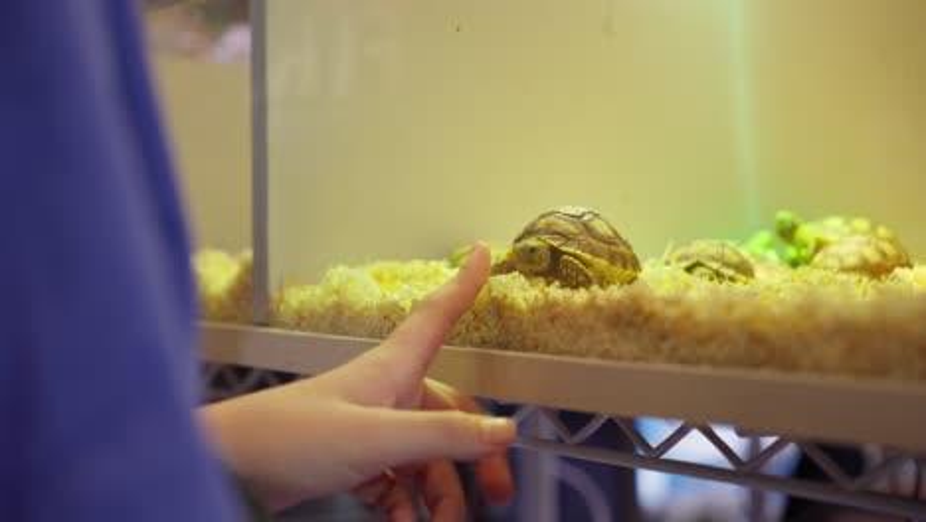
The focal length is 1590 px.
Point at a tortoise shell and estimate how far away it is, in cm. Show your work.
Pixel: (572, 250)
Endpoints: (513, 244), (638, 260)
Size in the image = sqrt((638 - 513)^2 + (260 - 244)^2) = 126 px
Physical size ≈ 6.3 cm
Depth = focal length * physical size / size in the image = 1590 * 6.3 / 126 = 79.5 cm
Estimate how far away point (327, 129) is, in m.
0.98
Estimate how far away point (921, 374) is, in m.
0.57
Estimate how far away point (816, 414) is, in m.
0.59
